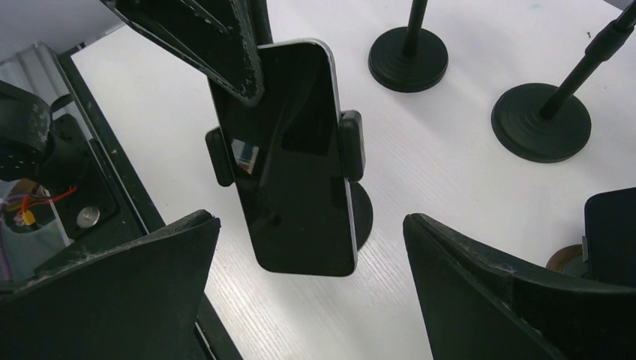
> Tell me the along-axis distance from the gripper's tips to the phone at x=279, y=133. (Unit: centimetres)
Roughly 5.3 cm.
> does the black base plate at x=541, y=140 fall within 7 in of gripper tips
no
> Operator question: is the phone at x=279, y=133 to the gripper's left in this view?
yes
